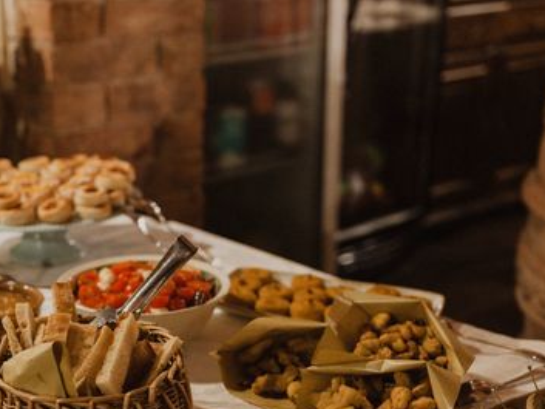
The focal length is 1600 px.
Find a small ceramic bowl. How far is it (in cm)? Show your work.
Pixel: (165, 318)
Endpoints: (64, 273), (215, 307)
Size in pixels = √((215 - 64)² + (307 - 273)²) = 155 px
Real size ≈ 22.4 cm
Depth = focal length · real size / size in pixels = 1600 · 22.4 / 155 = 231.2 cm
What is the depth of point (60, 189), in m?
2.658
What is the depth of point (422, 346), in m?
2.153
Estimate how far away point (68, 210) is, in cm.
258.4
